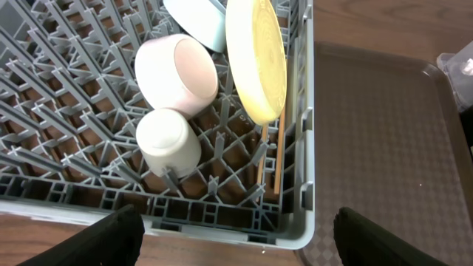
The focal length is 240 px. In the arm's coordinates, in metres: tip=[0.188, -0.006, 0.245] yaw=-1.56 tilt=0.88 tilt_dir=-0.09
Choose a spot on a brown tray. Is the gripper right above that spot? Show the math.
Brown tray: pixel (395, 171)
Where the gripper would land: (217, 230)
Gap right in the picture ~ 0.292 m
Gap up in the picture ~ 0.095 m
Picture right, in the arm's axes = (cos(yaw), sin(yaw)) = (cos(-1.56), sin(-1.56)) = (0.011, -1.000)
Picture up, in the arm's axes = (-sin(yaw), cos(yaw)) = (1.000, 0.011)
Move = gap right * picture right + gap up * picture up = 0.292 * (0.011, -1.000) + 0.095 * (1.000, 0.011) = (0.098, -0.291) m
Goal = tip + move = (0.188, -0.006) + (0.098, -0.291) = (0.286, -0.297) m
Length of the move = sqrt(0.098**2 + (-0.291)**2) = 0.307 m
Lined up (within 0.02 m)? 0.307 >= 0.02, so no
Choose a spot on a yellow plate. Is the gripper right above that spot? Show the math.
Yellow plate: pixel (255, 46)
Where the gripper would land: (217, 230)
Gap right in the picture ~ 0.031 m
Gap up in the picture ~ 0.184 m
Picture right, in the arm's axes = (cos(yaw), sin(yaw)) = (cos(-1.56), sin(-1.56)) = (0.011, -1.000)
Picture up, in the arm's axes = (-sin(yaw), cos(yaw)) = (1.000, 0.011)
Move = gap right * picture right + gap up * picture up = 0.031 * (0.011, -1.000) + 0.184 * (1.000, 0.011) = (0.184, -0.029) m
Goal = tip + move = (0.188, -0.006) + (0.184, -0.029) = (0.372, -0.035) m
Length of the move = sqrt(0.184**2 + (-0.029)**2) = 0.186 m
Lined up (within 0.02 m)? 0.186 >= 0.02, so no
